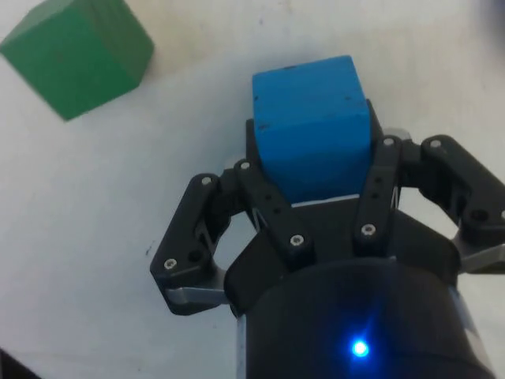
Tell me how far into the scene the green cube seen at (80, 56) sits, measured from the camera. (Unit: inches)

9.1 in

